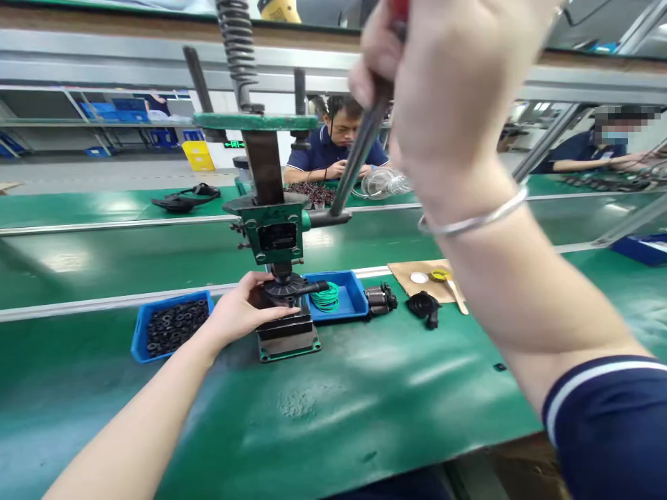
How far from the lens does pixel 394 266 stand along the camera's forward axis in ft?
2.012

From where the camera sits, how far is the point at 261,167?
161 mm

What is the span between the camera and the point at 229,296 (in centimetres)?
27.4

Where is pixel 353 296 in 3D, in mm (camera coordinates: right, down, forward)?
(43, 136, 483)

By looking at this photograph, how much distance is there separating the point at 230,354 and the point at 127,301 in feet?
0.970

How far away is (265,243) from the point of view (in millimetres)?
216

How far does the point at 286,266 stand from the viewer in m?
0.266

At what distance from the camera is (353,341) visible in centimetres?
41.9

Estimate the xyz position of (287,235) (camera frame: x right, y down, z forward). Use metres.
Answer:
(-0.047, -0.020, 0.219)

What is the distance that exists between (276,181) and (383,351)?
0.419 m

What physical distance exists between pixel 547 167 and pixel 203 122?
9.102 ft

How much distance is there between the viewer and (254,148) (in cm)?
15.2

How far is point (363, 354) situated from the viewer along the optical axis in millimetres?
396

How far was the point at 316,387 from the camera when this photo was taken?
0.344 meters

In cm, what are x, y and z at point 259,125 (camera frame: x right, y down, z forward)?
(-4.6, -10.3, 13.6)
